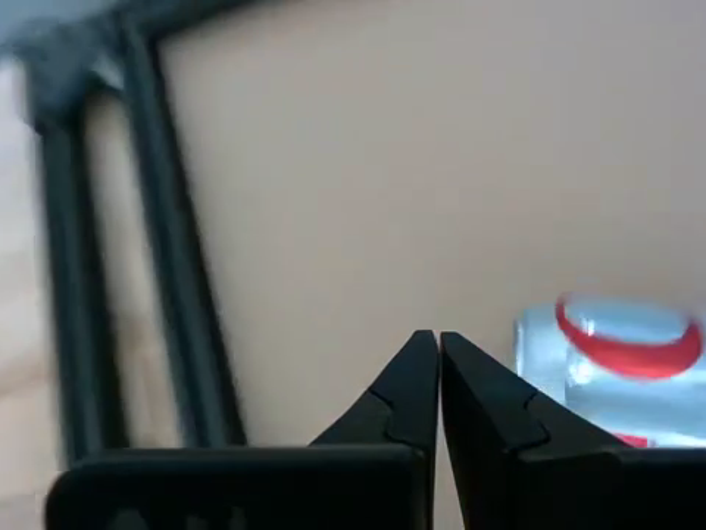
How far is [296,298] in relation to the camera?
270mm

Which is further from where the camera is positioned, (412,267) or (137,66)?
(137,66)

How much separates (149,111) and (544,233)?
26.0 centimetres

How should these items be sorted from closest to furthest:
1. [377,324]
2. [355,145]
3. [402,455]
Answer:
[402,455]
[377,324]
[355,145]

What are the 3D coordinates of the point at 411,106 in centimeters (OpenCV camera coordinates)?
(3.9, -10.4, 31.1)

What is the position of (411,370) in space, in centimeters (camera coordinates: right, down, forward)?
(1.0, 1.8, 8.3)

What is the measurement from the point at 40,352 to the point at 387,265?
190 millimetres

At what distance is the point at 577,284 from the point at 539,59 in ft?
0.529

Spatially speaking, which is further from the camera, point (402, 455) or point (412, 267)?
point (412, 267)

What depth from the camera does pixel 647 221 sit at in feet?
0.851

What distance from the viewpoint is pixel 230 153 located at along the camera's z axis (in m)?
0.312

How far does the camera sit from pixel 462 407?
7.9 centimetres

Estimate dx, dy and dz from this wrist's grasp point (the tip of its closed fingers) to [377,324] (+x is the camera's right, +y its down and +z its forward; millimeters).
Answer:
(-6, 12, 150)

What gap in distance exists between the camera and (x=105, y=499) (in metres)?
0.038

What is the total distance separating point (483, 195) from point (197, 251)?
0.565 feet

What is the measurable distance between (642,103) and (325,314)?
23.0cm

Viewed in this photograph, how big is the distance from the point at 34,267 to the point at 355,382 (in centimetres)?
19.4

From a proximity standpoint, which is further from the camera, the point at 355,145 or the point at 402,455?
the point at 355,145

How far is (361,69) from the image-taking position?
0.327 m

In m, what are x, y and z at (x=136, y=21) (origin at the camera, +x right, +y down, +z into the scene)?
(-0.152, -0.172, 0.348)

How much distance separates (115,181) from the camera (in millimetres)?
310

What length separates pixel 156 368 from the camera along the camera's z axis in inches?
10.26

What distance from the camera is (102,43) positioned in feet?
1.128

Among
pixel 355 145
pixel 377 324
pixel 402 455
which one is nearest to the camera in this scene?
pixel 402 455

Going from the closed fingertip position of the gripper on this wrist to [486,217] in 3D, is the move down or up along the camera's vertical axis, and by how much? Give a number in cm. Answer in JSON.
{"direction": "up", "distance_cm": 4.8}

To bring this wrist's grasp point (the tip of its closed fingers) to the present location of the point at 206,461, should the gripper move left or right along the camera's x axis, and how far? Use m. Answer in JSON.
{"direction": "left", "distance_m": 0.030}

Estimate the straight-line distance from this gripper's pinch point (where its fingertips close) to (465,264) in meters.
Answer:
0.164
